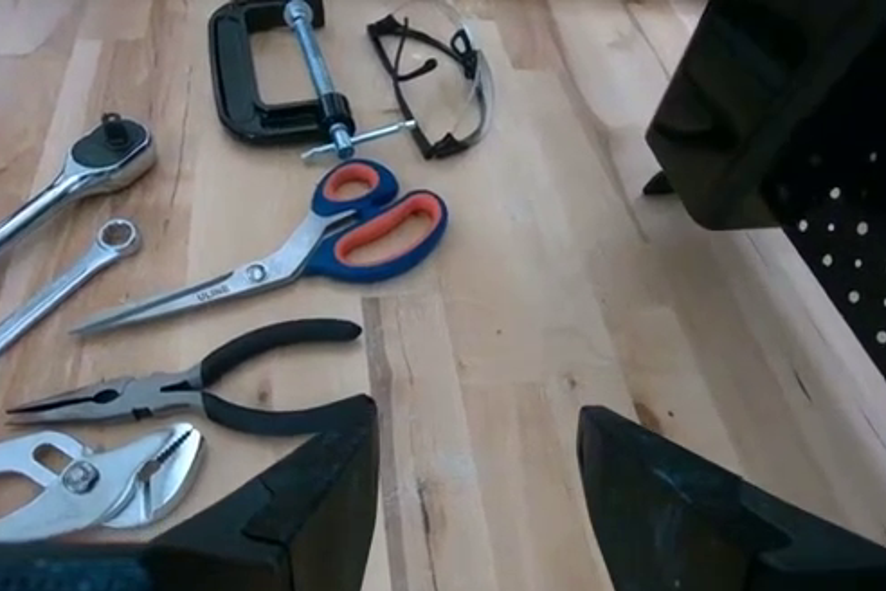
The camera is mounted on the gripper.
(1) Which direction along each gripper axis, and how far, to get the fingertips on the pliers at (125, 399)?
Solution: You'd move 5.6 in to the left, 2.5 in down and 5.1 in forward.
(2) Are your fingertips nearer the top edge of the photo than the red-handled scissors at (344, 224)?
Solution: No.
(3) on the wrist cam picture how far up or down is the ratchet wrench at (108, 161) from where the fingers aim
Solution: Approximately 1.1 in up.
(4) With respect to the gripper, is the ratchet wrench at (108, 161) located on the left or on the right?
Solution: The ratchet wrench at (108, 161)? left.
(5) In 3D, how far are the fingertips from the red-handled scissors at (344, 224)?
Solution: 9.2 in in a straight line.
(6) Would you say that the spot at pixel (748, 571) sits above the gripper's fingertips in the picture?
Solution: No.
